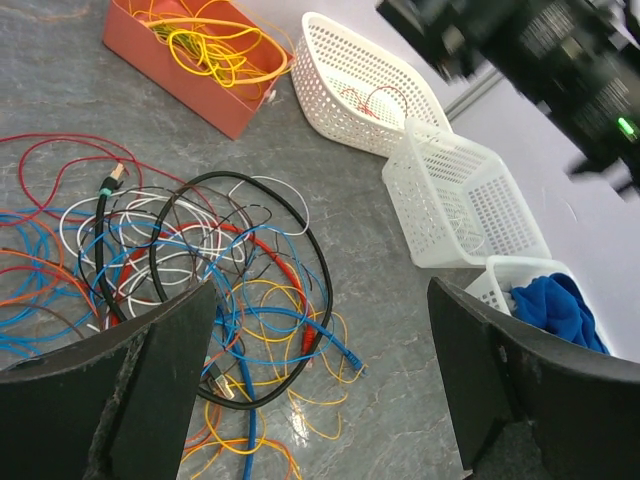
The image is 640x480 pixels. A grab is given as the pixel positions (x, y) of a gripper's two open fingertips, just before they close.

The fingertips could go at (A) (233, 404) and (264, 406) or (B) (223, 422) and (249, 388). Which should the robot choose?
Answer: B

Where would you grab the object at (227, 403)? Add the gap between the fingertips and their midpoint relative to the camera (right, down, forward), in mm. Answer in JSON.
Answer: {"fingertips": [[257, 384], [268, 416]], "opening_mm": 31, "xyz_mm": [-60, 151, 371]}

